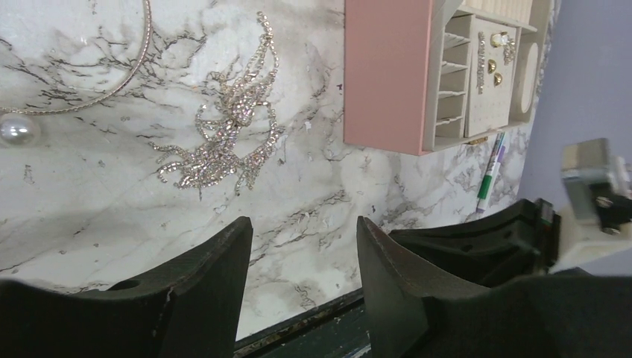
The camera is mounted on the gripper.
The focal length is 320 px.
Which side of the gripper, left or right, faces away from the pearl at column 20, row 132 in the camera image? Answer: right
The pearl at column 20, row 132 should sit in the middle of the final image. Adding canvas is not allowed, only trimming: which side, left or right? Answer: right
